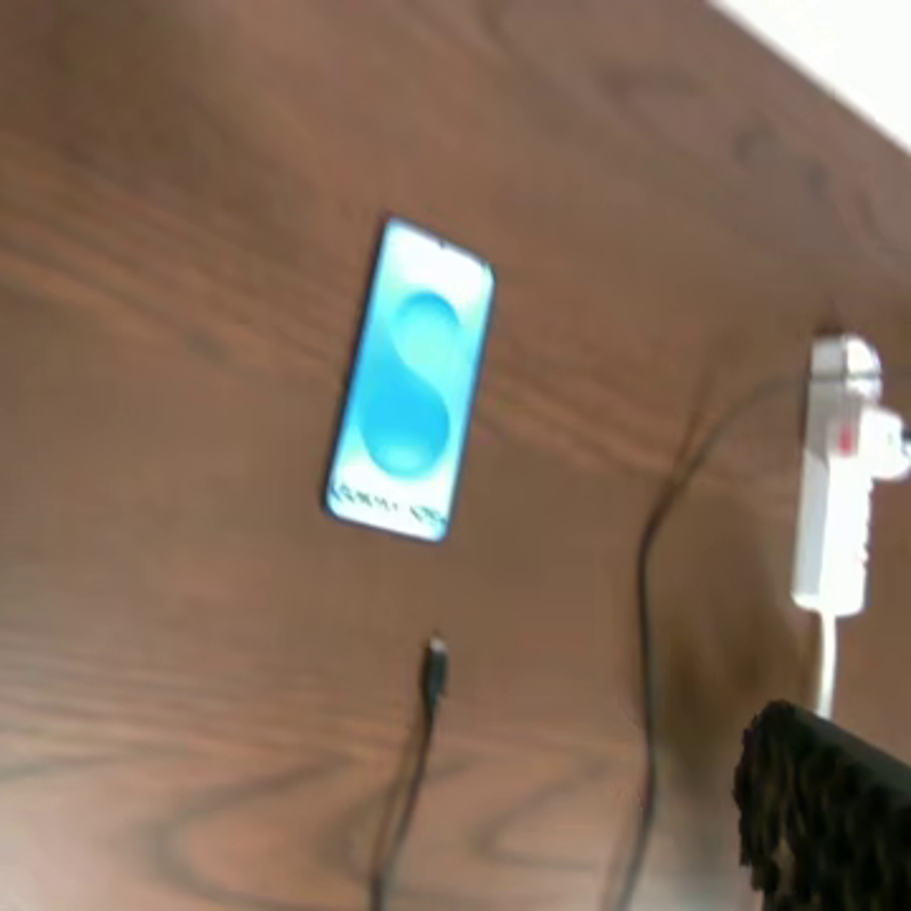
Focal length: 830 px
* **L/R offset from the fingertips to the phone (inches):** right by 1
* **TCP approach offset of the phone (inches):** 13
